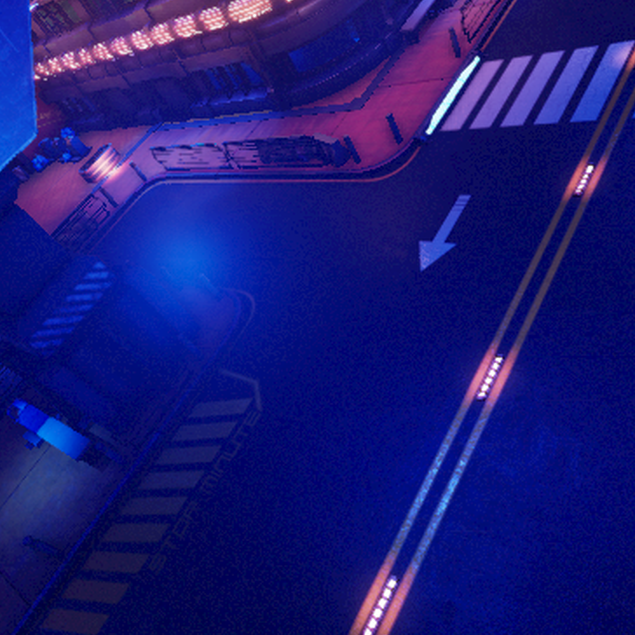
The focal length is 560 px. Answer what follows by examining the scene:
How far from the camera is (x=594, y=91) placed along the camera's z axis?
1643 cm

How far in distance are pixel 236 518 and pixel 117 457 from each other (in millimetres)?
4175

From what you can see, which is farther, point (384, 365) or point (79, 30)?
point (79, 30)

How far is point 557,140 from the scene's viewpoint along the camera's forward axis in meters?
15.8

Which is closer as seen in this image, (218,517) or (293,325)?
(218,517)

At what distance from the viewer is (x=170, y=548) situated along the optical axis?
502 inches

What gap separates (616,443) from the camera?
9.82 meters

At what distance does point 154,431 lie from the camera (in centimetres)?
1527

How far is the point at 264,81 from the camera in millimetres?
24157

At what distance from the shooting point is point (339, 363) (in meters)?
14.1

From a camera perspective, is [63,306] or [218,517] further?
[63,306]

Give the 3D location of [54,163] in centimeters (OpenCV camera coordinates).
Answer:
(-1645, -959, 3557)

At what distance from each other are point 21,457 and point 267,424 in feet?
28.9

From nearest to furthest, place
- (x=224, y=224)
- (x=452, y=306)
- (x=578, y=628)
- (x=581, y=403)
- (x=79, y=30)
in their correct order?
(x=578, y=628) → (x=581, y=403) → (x=452, y=306) → (x=224, y=224) → (x=79, y=30)

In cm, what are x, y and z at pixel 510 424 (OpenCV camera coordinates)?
(382, 215, 1096)

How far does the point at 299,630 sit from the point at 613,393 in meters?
7.39

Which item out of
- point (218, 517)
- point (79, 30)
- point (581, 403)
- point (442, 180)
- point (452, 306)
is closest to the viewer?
point (581, 403)

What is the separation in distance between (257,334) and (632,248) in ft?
32.1

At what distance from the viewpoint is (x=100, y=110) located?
113 feet

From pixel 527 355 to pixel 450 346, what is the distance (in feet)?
5.73

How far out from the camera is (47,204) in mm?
31146

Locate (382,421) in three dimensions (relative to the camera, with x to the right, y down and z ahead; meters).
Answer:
(1.46, 2.34, 12.36)

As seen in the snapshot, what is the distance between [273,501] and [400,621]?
3888 mm
